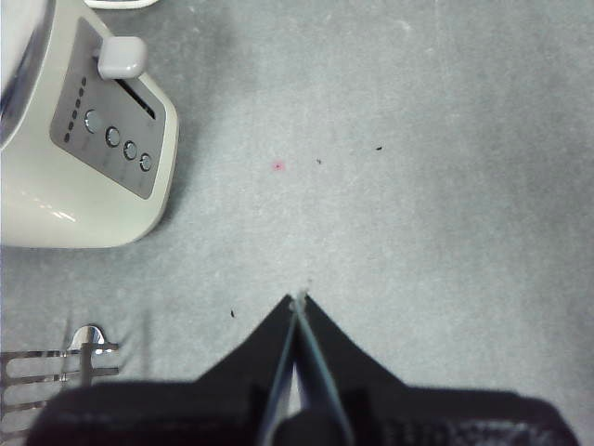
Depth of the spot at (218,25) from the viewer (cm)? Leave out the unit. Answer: 42.0
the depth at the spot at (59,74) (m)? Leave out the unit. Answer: 0.233
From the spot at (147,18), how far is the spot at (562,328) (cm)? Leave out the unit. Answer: 47.2
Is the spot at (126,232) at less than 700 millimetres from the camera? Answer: yes
